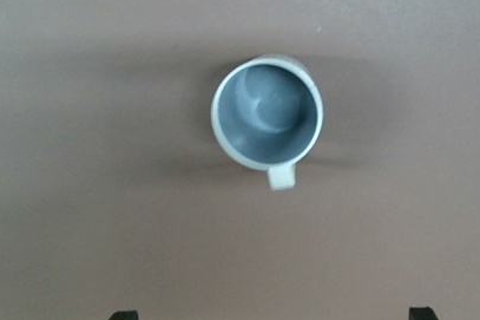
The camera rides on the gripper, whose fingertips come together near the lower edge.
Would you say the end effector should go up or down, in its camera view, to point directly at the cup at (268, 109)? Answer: Up, in the camera frame.
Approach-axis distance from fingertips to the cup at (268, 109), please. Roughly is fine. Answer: 11 in in the pointing direction.
